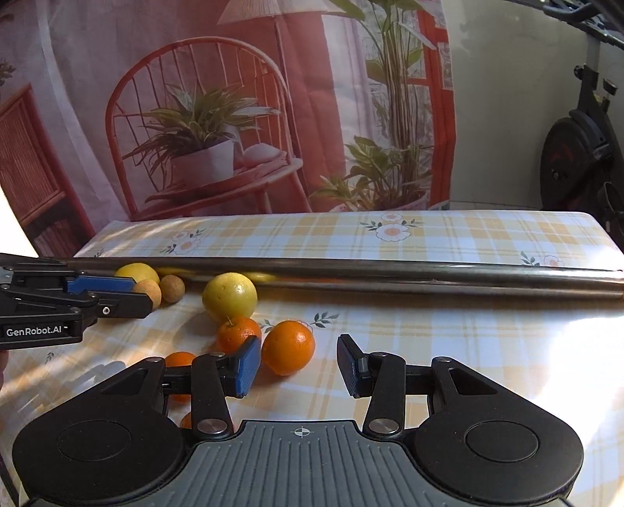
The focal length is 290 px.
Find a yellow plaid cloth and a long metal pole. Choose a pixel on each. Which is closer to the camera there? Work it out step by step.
Yellow plaid cloth: at (540, 365), depth ≈ 15.1 cm
Long metal pole: at (406, 277), depth ≈ 22.2 cm
Comparison: 15.1 < 22.2
Closer to the camera: yellow plaid cloth
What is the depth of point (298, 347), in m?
0.19
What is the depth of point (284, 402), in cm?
18.7
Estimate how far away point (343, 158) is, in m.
0.69
